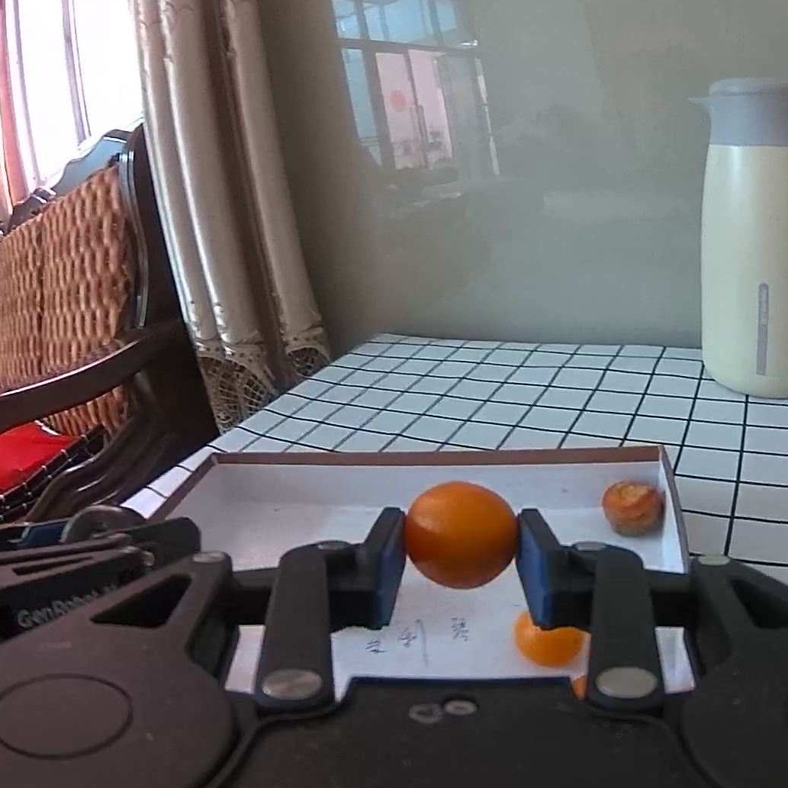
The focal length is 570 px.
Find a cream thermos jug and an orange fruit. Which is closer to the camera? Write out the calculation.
Cream thermos jug: at (770, 232), depth: about 39.2 cm
Orange fruit: at (460, 531), depth: about 13.1 cm
Comparison: 13.1 < 39.2
Answer: orange fruit
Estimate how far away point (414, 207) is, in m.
0.677
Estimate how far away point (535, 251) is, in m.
0.627
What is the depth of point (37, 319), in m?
1.027
